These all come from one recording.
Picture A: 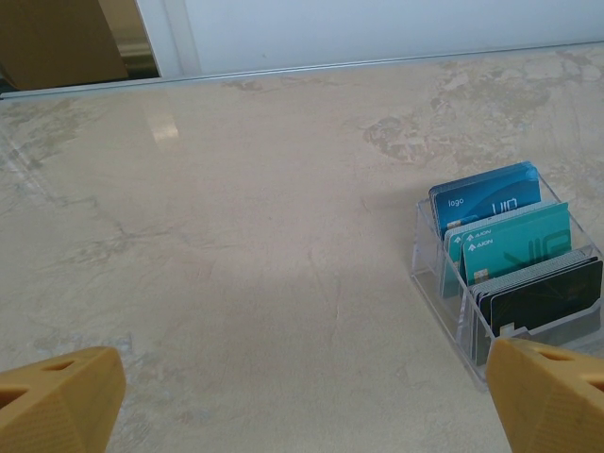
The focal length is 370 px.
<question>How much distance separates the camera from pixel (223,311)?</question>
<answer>28.0 cm</answer>
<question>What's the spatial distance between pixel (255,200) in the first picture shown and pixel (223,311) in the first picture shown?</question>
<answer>11.6 cm</answer>
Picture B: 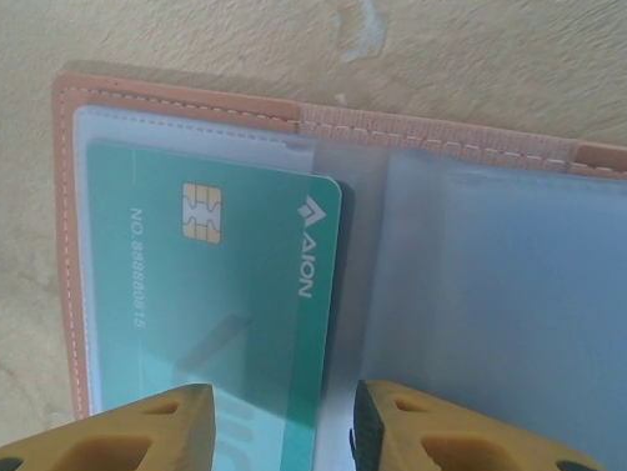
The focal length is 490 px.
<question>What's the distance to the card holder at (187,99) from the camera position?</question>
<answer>9.7 cm</answer>
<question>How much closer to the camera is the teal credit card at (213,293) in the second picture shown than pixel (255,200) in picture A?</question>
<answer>25.2 cm</answer>
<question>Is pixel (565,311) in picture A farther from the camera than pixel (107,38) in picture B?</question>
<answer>yes</answer>
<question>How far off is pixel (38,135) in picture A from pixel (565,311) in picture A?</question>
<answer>54.3 cm</answer>
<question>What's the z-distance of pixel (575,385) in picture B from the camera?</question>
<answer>7.6 cm</answer>
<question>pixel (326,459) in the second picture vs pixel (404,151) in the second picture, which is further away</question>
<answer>pixel (326,459) in the second picture</answer>
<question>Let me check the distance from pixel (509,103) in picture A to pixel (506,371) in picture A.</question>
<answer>44.7 cm</answer>
